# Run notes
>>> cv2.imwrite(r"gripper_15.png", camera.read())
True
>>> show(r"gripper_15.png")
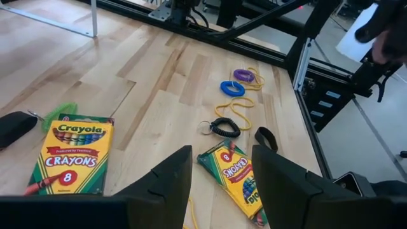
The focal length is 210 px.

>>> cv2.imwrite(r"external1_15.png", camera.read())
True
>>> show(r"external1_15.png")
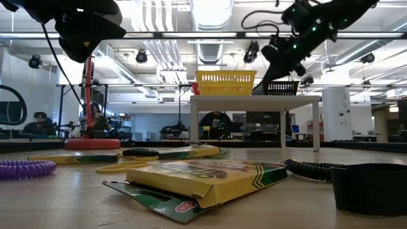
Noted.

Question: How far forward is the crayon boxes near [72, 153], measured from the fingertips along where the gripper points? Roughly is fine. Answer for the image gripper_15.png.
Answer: 117 mm

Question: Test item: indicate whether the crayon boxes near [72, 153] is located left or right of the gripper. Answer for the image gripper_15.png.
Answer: left

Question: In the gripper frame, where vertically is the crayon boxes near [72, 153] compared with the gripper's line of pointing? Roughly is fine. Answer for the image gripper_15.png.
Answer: 68 mm down

